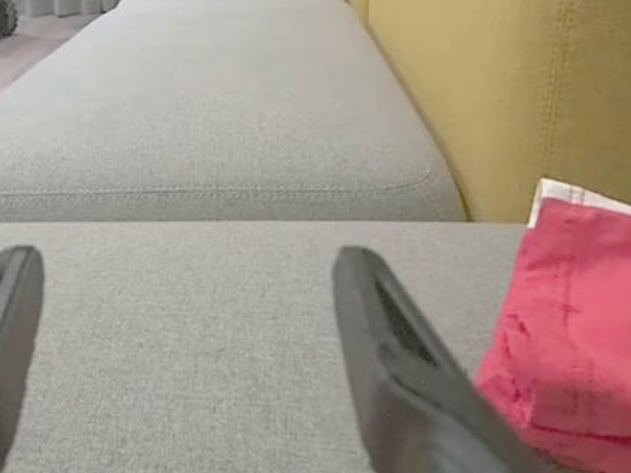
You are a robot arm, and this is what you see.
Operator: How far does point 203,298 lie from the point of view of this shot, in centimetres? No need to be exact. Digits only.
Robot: 40
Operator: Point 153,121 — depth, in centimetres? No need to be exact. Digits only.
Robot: 75
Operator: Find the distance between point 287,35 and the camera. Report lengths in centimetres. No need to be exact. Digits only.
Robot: 114
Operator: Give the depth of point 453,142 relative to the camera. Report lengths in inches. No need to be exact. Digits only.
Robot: 31
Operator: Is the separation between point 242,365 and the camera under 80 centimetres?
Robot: yes
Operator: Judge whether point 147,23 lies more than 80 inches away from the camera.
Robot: no
